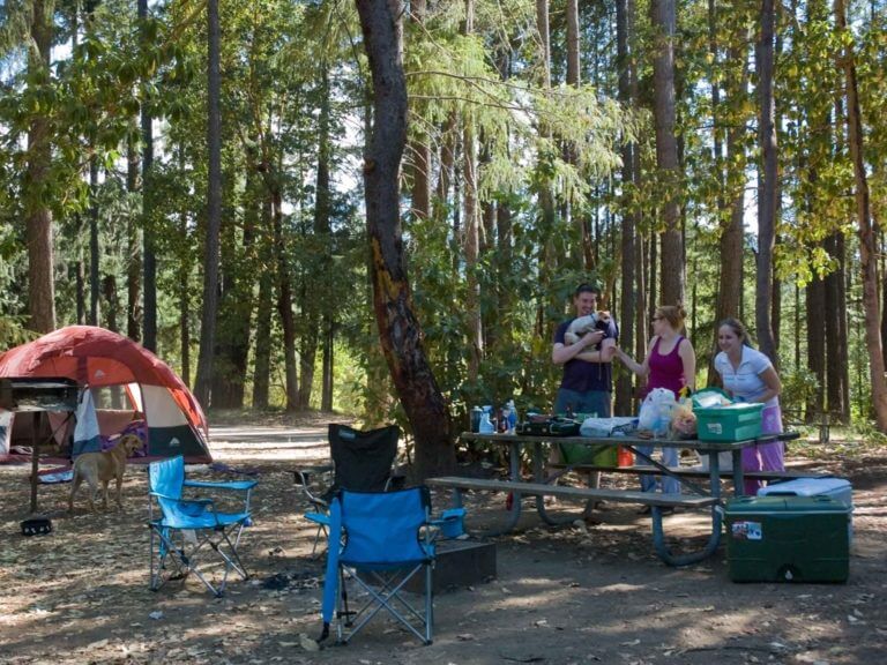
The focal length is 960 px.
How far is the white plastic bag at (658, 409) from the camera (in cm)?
611.3
